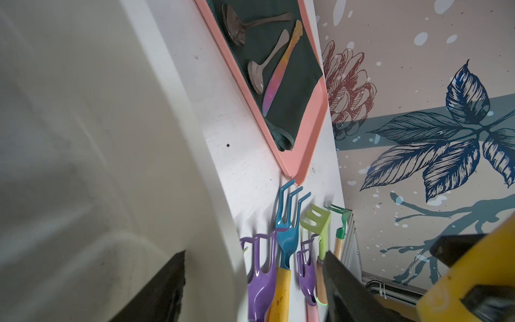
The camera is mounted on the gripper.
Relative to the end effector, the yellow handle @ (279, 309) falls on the right.
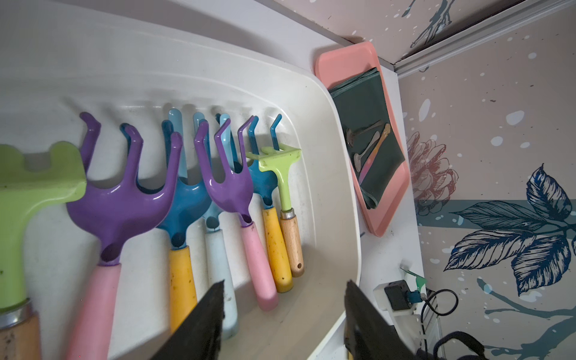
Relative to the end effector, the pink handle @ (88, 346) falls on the left.
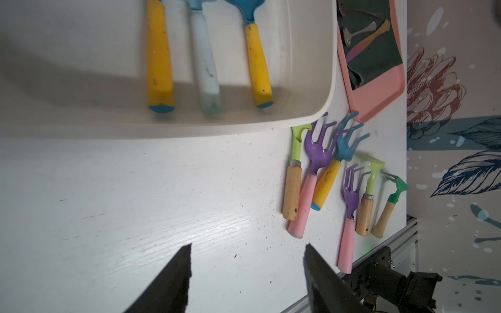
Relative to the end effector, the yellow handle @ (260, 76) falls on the right.
